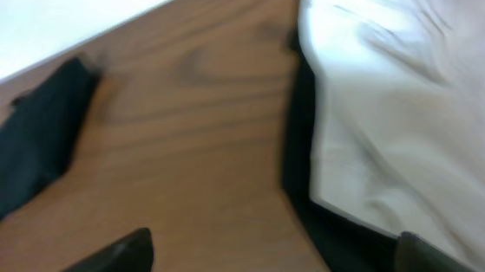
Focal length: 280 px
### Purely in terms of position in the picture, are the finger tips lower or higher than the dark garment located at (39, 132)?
lower

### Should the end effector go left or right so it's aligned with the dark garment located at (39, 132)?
left

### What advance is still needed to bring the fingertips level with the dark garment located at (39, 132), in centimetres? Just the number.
17.4

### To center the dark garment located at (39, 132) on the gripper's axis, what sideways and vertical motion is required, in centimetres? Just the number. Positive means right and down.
(-22.4, 2.4)

